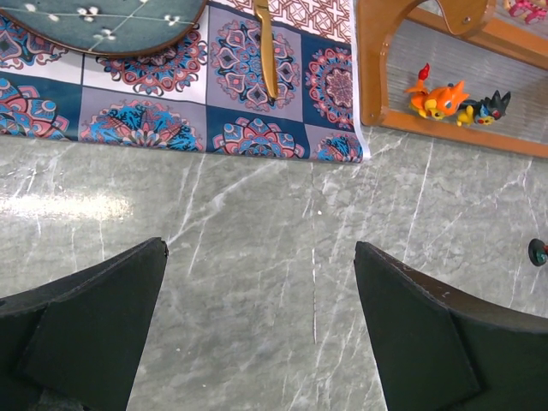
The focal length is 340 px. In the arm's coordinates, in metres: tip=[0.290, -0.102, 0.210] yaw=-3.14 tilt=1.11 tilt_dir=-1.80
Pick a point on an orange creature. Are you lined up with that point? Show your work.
Orange creature: pixel (438, 103)
Spot straight below the gripper: (183, 257)
Error right in the picture ≈ 0.274 m
Error up in the picture ≈ 0.187 m
Picture right, in the arm's axes = (cos(yaw), sin(yaw)) = (cos(-3.14), sin(-3.14)) = (-1.000, -0.002)
Picture up, in the arm's axes = (-sin(yaw), cos(yaw)) = (0.002, -1.000)
Move = error right × picture right + error up × picture up = 0.274 × (-1.000, -0.002) + 0.187 × (0.002, -1.000) = (-0.274, -0.188) m
Goal = tip + move = (0.290, -0.102) + (-0.274, -0.188) = (0.016, -0.290) m
Distance to move = √((-0.274)² + (-0.188)²) = 0.332 m
Lined up (within 0.02 m)? 0.332 ≥ 0.02, so no
